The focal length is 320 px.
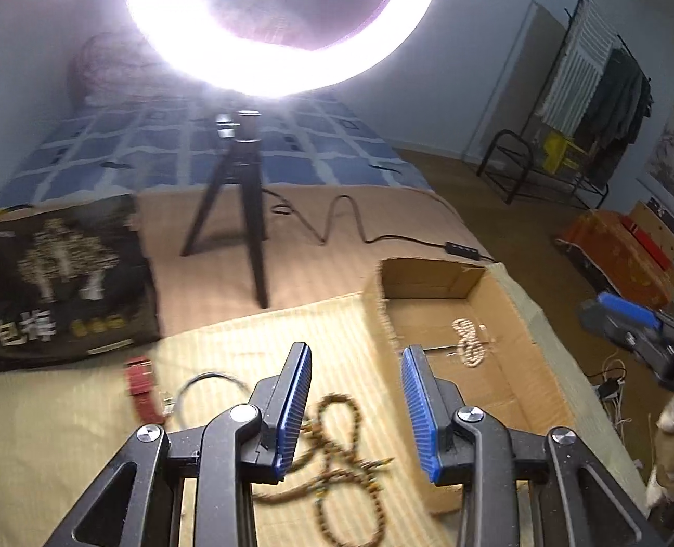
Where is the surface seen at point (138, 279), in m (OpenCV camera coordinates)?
(-0.161, 0.005, 0.223)

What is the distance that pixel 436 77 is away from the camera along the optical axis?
1522mm

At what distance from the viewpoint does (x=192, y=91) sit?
81.1 centimetres

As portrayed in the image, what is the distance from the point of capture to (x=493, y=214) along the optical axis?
4.855ft

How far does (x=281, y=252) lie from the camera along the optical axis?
0.41 metres

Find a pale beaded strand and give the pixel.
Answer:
[469, 343]

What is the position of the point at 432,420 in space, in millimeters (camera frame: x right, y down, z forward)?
(24, 39, 75)

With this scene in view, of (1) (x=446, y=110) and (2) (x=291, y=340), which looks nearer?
(2) (x=291, y=340)

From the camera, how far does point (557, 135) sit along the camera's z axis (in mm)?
1583

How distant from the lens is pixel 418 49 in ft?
4.50

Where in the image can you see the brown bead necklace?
(341,469)

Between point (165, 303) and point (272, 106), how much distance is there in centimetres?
80.7

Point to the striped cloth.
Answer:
[68,464]

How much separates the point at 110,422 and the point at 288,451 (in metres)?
0.24

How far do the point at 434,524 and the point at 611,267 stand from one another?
1.59 metres

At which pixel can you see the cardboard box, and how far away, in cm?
(536, 360), 29.8 cm

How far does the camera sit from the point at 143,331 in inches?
9.87

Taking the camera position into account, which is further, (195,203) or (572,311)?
(572,311)

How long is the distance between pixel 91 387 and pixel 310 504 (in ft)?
0.71

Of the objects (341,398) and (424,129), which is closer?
(341,398)

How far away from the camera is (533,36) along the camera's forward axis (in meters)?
1.35
